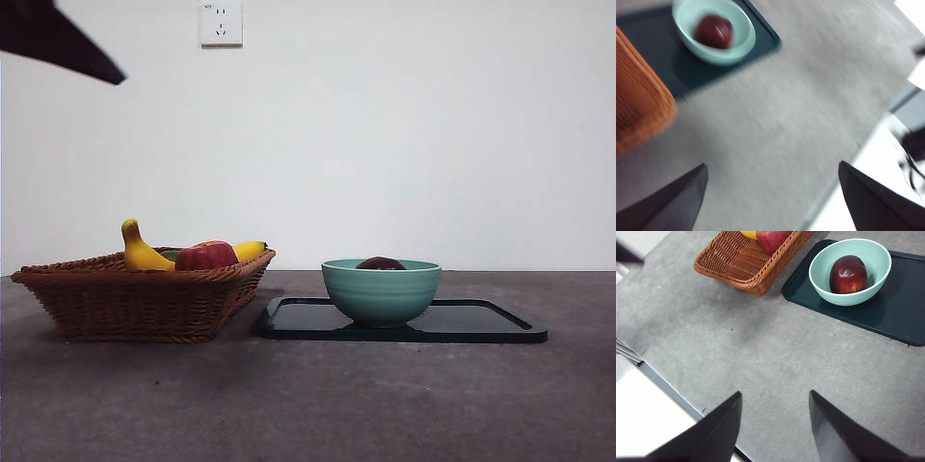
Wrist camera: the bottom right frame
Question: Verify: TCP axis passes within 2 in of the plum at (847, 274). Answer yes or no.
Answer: no

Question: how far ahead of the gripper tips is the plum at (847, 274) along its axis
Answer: 0.240 m

